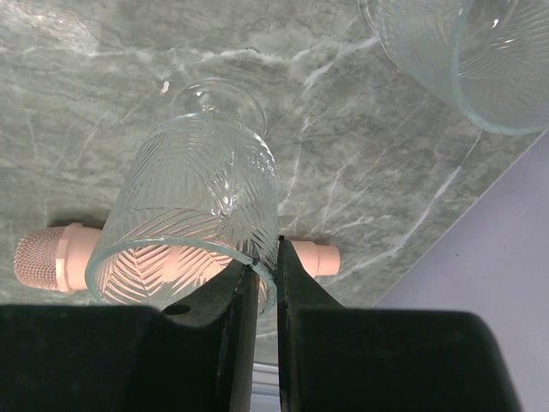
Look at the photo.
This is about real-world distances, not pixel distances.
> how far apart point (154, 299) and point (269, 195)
7 cm
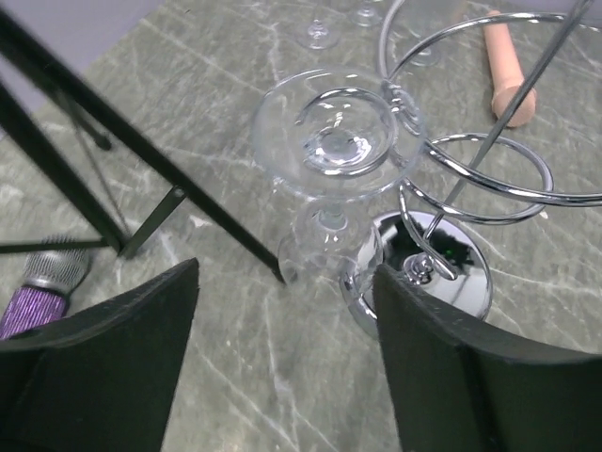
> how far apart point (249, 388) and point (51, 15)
51 cm
